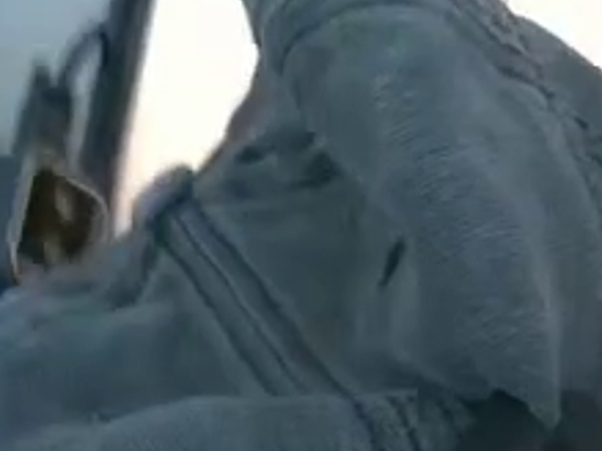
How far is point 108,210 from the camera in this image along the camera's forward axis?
382mm

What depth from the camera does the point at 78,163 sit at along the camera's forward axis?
37.7cm

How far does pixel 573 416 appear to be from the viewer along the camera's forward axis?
0.093m

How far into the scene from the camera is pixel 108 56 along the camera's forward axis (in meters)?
0.421

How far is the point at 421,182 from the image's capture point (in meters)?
0.114

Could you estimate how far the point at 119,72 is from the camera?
0.416 metres

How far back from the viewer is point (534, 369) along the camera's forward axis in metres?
0.100

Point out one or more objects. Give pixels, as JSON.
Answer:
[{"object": "hat", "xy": [270, 413]}]

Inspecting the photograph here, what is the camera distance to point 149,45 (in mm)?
418

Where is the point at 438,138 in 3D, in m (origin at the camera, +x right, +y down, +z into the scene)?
(0.018, -0.011, 0.116)
